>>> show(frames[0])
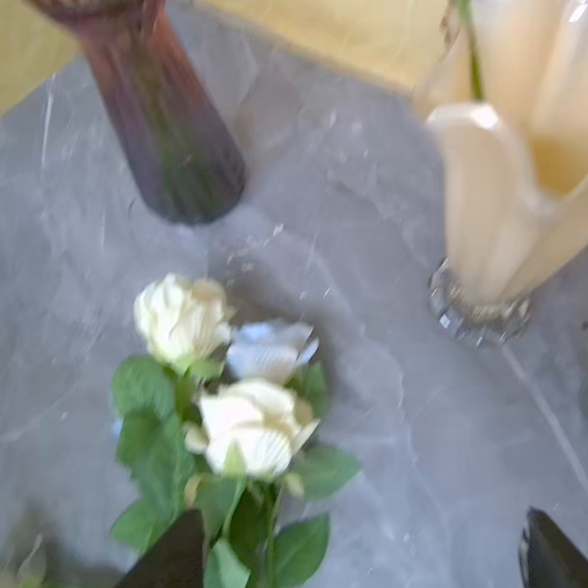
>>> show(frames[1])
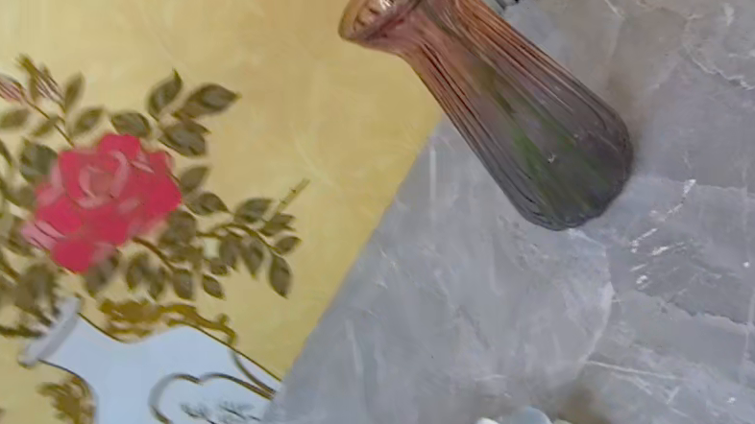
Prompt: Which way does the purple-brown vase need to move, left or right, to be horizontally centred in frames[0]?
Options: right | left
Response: right

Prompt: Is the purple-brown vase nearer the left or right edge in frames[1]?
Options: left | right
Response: right

